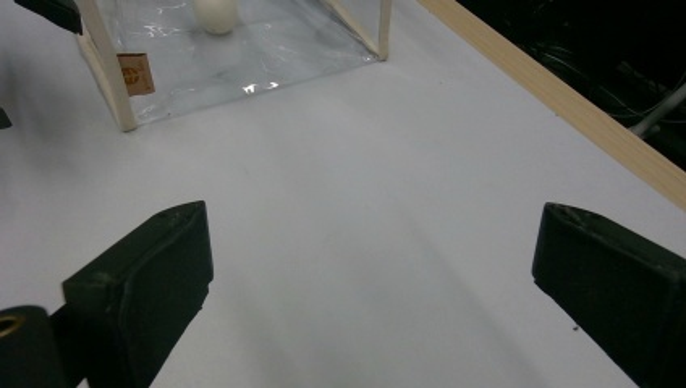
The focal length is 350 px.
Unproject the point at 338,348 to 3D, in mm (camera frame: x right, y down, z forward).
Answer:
(-2, 85, 193)

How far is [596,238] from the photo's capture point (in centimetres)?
7.2

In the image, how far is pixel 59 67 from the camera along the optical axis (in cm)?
28.8

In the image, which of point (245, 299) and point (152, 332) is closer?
point (152, 332)

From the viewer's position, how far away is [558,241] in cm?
8.0

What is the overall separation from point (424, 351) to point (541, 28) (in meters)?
1.91

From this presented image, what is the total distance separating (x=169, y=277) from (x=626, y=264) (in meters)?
0.09

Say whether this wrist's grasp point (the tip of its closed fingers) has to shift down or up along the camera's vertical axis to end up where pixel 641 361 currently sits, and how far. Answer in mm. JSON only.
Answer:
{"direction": "down", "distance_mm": 25}

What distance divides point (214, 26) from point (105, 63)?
139 millimetres

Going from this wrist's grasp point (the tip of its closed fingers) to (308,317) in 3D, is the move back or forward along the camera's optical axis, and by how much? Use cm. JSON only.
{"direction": "forward", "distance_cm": 8.8}

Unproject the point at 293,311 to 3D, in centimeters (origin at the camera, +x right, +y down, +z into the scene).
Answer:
(-2.8, 6.8, 20.1)

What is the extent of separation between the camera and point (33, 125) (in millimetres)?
251

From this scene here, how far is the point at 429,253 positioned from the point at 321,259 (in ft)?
0.24

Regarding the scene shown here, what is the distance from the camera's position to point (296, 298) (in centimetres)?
20.6

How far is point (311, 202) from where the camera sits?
0.25 m

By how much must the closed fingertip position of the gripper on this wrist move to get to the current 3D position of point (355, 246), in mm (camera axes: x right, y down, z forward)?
(-1, 28, 118)

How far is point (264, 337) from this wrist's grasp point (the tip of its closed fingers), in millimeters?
118

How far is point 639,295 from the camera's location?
64 mm

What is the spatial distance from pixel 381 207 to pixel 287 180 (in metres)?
0.07

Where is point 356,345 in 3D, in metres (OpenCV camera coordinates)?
(0.008, 0.084, 0.195)

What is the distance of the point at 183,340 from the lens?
0.18 m

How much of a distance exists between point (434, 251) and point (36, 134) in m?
0.29

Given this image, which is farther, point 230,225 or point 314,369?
point 230,225

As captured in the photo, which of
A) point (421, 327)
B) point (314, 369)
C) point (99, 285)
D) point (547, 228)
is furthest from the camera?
point (421, 327)

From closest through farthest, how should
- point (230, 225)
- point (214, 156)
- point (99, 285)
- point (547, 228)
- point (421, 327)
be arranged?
point (99, 285)
point (547, 228)
point (421, 327)
point (230, 225)
point (214, 156)

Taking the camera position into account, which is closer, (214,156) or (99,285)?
(99,285)

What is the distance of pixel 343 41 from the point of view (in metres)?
0.37
